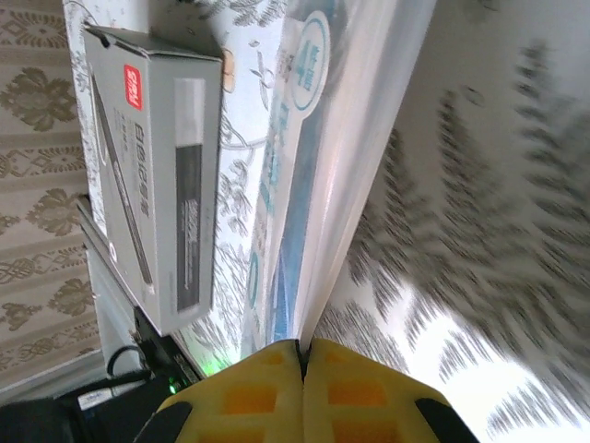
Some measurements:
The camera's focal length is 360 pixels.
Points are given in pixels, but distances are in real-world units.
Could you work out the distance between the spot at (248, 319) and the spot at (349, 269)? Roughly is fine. 9 centimeters
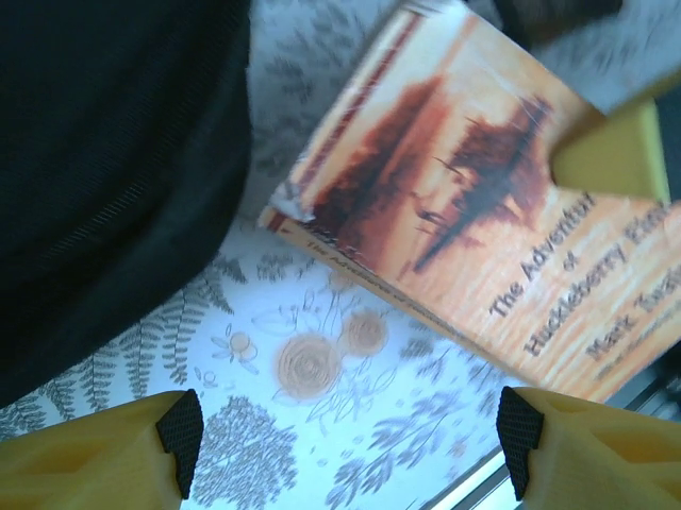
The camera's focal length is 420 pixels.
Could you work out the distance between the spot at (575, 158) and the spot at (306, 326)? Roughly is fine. 16 centimeters
